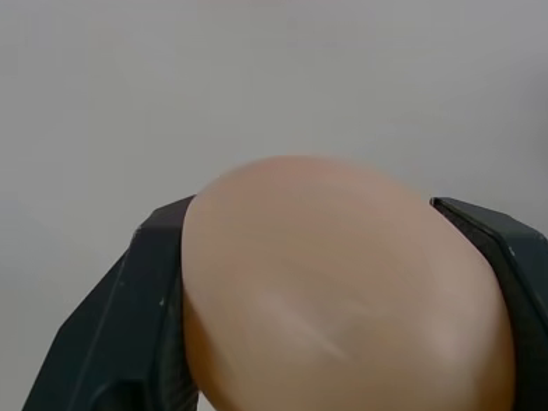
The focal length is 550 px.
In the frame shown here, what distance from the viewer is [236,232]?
71 mm

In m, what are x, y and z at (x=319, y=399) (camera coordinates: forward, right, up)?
(0.062, 0.005, -0.022)

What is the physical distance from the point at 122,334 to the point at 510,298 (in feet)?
0.154

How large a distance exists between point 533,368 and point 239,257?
0.037m

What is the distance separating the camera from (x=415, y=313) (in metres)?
0.063

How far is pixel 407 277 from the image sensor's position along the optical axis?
0.215ft

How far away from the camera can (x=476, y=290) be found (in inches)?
2.65

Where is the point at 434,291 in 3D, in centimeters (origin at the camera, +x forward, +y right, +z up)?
(6.5, 1.9, -1.0)

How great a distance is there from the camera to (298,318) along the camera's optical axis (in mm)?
64

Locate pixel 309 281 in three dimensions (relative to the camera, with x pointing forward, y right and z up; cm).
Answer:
(6.5, 0.4, -0.9)

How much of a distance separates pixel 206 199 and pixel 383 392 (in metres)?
0.035

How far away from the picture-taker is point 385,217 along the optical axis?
2.80 inches

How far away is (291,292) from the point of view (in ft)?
0.213

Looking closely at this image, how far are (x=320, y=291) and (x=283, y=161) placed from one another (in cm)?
2.3

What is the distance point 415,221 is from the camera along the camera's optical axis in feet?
0.237

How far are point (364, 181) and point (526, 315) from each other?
27mm

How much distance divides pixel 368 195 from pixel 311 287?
0.64 inches

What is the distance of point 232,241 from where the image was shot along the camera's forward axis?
0.070 m
